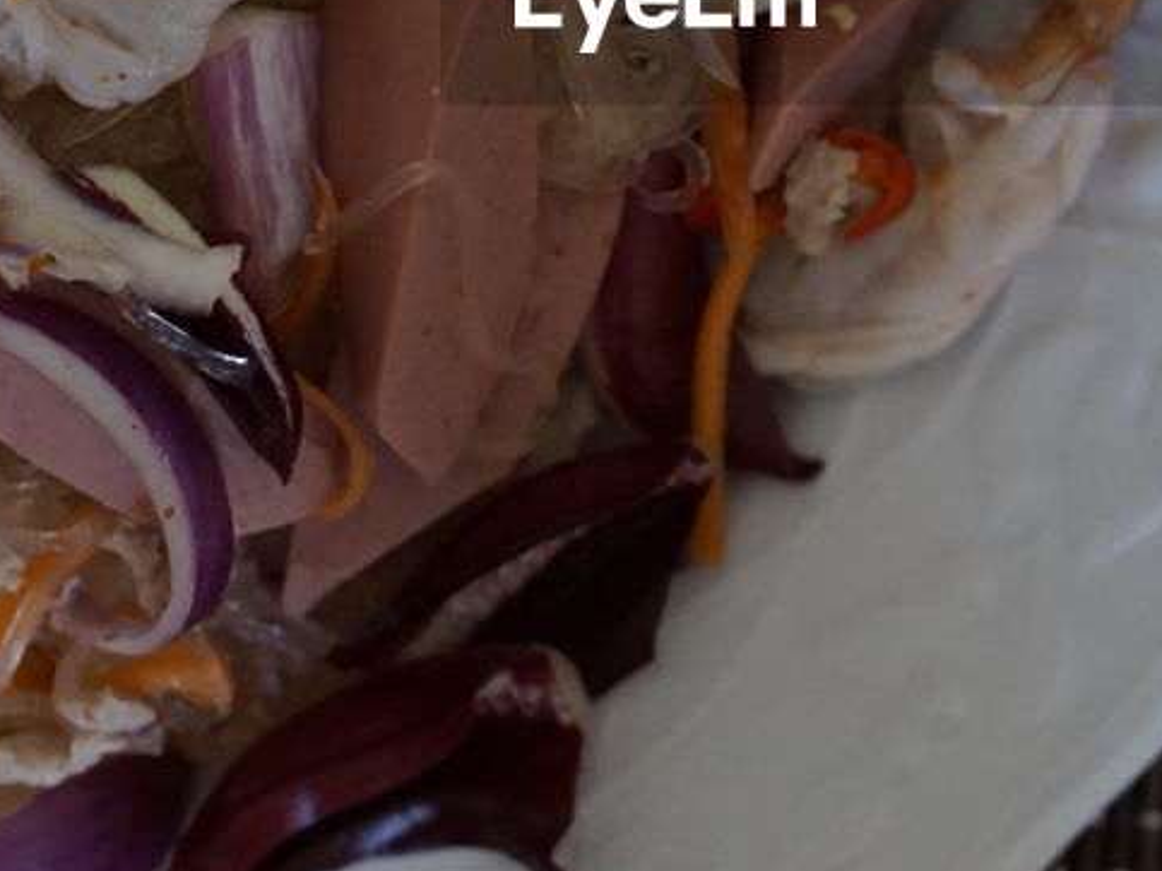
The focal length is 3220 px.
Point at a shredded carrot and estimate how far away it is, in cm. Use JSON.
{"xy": [722, 306], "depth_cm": 26.0}
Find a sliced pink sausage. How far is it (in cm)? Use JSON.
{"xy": [429, 131], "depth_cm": 24.5}
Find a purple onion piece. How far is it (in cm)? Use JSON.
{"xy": [393, 792], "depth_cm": 25.6}
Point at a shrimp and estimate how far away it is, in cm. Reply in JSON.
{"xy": [982, 145], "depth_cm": 25.9}
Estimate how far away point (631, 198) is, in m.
0.260
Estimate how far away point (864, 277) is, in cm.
26.0
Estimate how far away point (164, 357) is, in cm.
24.2
